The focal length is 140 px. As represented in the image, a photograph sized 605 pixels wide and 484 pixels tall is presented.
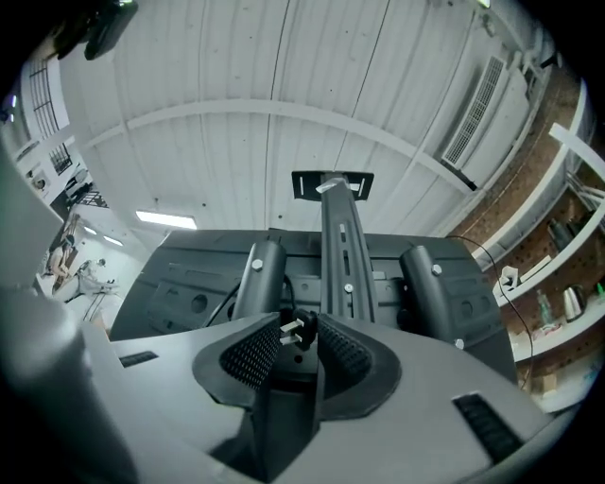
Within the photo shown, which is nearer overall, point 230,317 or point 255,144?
point 230,317

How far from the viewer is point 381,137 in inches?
37.73

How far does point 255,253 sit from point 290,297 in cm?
7.3

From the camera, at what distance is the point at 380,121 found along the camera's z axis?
96.1 centimetres

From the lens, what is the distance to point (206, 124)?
1.011 metres

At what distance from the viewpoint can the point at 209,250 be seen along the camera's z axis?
38.2cm

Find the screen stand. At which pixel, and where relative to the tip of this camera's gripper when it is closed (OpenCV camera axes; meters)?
(343,255), offset (0.077, -0.037, 0.114)

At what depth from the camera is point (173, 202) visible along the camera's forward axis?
1.752 meters

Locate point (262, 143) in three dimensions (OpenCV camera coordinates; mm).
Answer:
(-359, -998, 1204)

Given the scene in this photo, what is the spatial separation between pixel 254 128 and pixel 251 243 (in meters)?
1.322

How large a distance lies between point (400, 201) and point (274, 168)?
1.580 m

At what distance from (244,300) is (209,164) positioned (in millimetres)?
1838

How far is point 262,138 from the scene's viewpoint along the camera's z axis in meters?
1.167

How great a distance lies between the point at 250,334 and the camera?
2.73 inches

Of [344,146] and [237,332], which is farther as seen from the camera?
[344,146]

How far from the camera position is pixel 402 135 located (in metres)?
1.008

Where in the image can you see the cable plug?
[304,333]

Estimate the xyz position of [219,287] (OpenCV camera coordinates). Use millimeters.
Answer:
(-123, 66, 201)

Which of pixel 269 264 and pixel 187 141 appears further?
pixel 187 141
